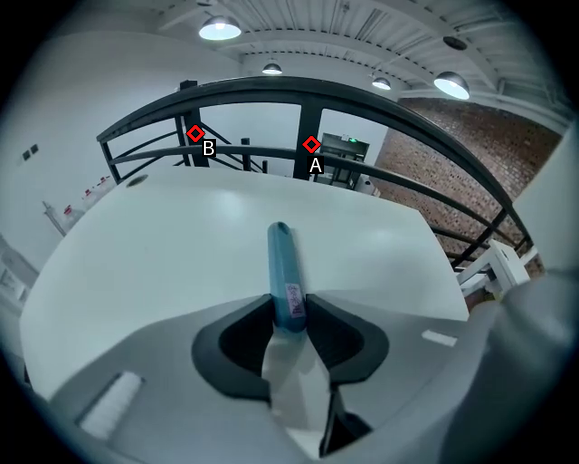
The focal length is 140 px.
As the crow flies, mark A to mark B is 207 centimeters.
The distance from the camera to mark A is 41 centimeters.
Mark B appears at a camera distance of 148 centimeters.
